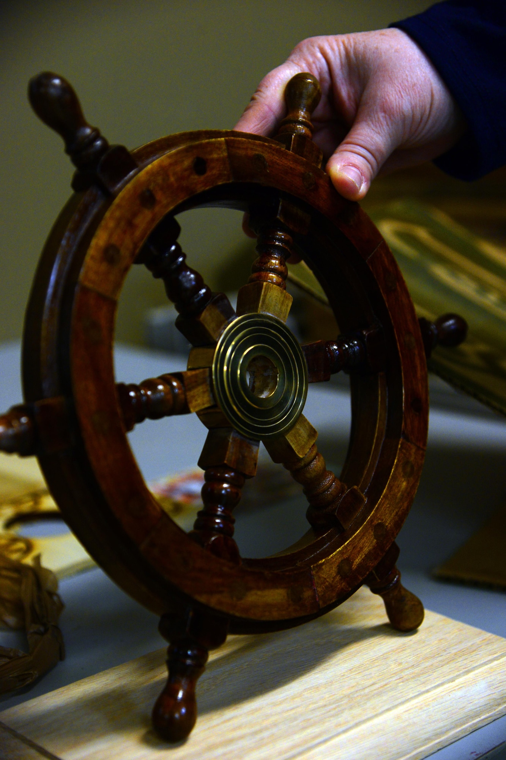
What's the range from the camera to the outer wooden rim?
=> About 538 mm.
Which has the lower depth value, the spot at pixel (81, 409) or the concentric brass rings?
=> The spot at pixel (81, 409) is closest.
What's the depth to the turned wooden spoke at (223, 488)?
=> About 593 mm from the camera.
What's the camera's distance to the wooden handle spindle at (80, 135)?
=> That's 560 mm.
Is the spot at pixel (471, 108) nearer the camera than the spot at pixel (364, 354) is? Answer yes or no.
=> No
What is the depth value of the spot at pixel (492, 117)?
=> Around 831 mm.
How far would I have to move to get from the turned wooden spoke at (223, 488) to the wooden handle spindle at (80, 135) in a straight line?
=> It comes to 188 mm.
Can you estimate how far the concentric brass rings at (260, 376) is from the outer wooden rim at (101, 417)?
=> I get 107 mm.
